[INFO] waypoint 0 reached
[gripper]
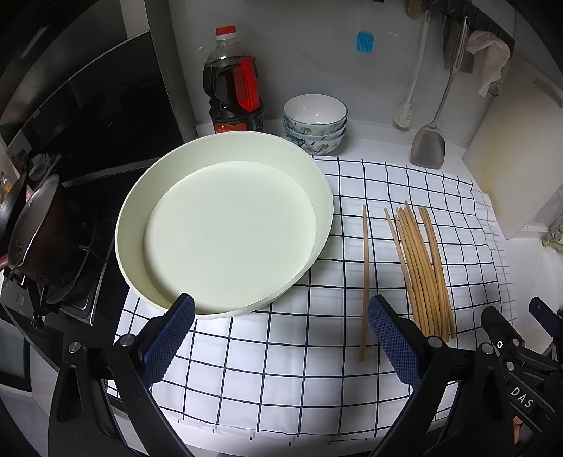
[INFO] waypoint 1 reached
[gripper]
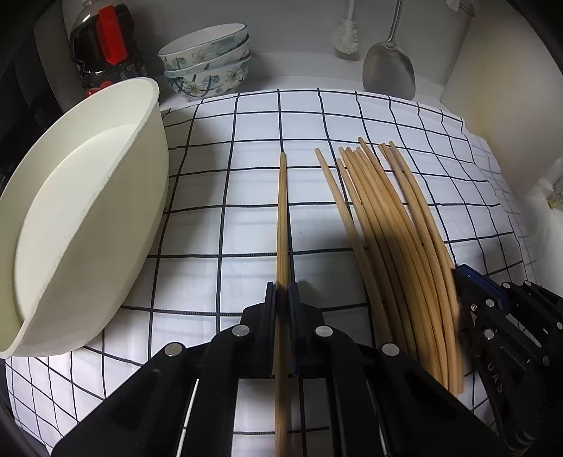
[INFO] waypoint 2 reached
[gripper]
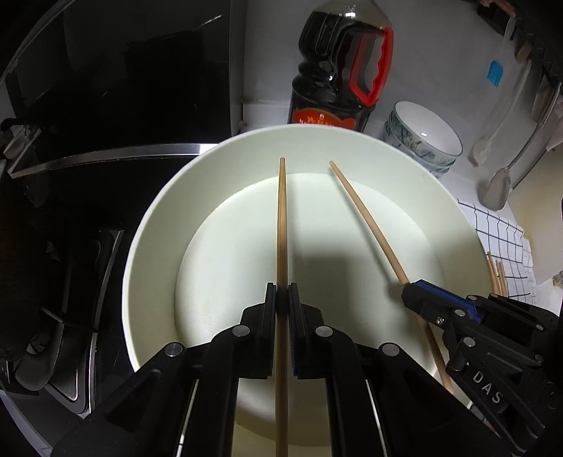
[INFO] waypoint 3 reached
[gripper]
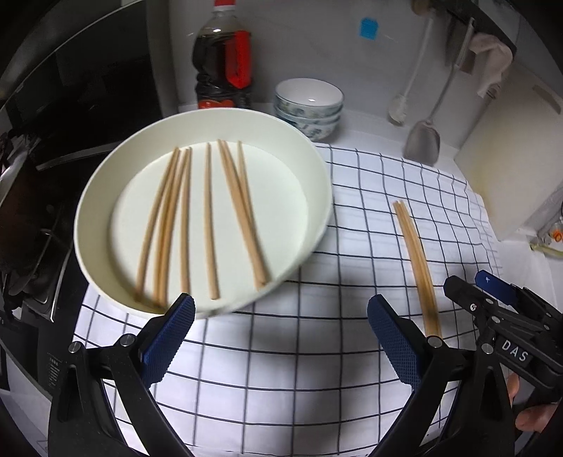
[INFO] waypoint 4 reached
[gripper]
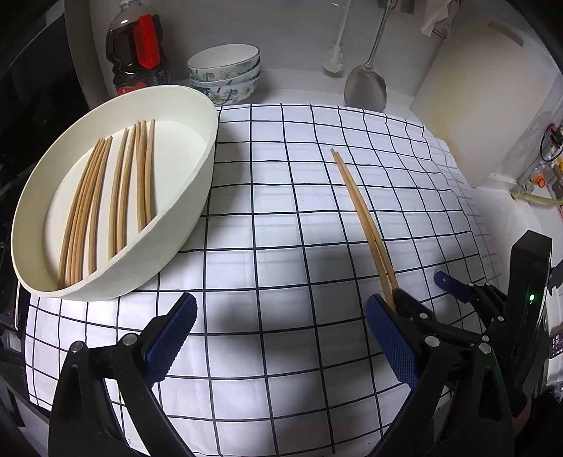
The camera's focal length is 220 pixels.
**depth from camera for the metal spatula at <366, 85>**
About 29.6 cm.

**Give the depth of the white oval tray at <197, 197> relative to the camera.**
About 16.0 cm.

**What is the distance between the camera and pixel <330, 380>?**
About 15.1 cm.

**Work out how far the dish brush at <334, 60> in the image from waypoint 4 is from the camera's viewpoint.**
About 31.0 cm.

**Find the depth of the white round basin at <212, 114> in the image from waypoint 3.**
About 27.3 cm.

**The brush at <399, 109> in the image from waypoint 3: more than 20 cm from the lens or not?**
Yes.

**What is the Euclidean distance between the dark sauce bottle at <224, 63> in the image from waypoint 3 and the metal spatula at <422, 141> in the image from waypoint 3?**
About 38.3 cm.

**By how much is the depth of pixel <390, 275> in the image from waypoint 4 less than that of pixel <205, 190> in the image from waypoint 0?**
12.4 cm.

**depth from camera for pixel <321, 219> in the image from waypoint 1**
About 15.4 cm.

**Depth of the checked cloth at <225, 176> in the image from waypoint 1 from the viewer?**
About 17.2 cm.

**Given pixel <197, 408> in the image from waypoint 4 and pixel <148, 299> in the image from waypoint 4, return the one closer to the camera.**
Pixel <197, 408> in the image from waypoint 4.

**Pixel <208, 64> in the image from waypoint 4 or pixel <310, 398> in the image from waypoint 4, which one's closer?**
Pixel <310, 398> in the image from waypoint 4.

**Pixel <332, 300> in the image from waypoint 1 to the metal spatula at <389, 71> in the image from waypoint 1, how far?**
About 30.0 cm.

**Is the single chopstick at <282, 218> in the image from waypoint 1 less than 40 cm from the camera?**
Yes.

